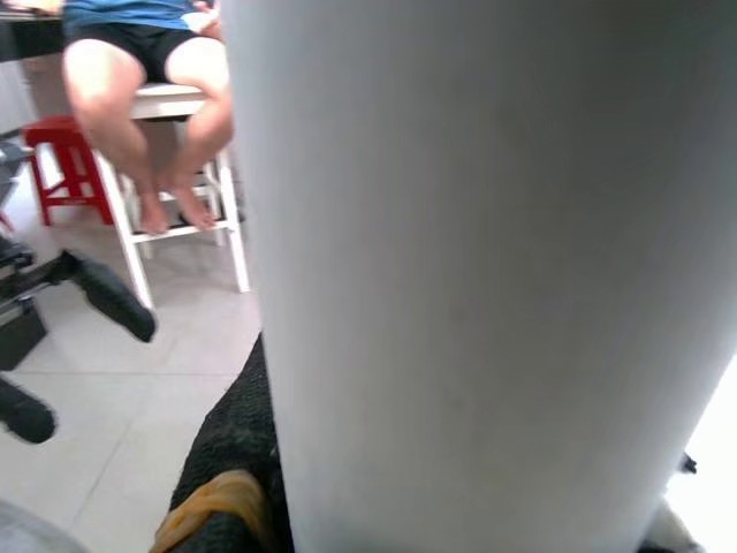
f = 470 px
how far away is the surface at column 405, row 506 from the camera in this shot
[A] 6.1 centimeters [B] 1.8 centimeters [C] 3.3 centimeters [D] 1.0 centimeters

A

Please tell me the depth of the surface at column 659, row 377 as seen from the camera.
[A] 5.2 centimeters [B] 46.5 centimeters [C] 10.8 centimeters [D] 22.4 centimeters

A

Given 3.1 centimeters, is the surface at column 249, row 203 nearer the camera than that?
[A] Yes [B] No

B

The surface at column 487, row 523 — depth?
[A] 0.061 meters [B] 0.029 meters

A

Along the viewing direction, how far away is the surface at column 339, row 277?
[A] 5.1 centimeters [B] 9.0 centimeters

A

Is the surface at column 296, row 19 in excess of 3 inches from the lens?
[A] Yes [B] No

B

